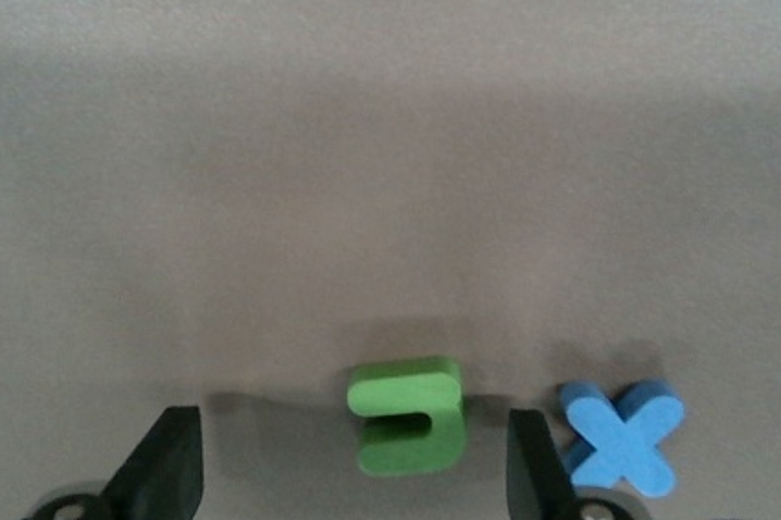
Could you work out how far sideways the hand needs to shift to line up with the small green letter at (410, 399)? 1.3 centimeters to the right
